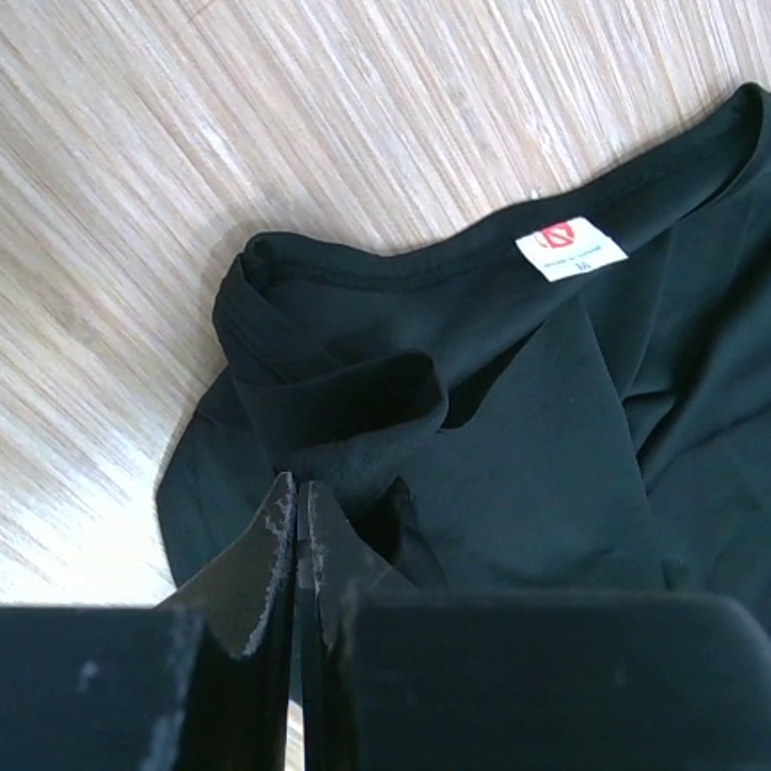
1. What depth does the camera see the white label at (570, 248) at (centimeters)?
About 23.2 centimeters from the camera.
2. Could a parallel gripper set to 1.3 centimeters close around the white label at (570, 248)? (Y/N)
N.
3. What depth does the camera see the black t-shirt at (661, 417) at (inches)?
I'd estimate 11.3 inches.
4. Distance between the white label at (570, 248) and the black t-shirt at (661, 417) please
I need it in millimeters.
roughly 98 millimeters
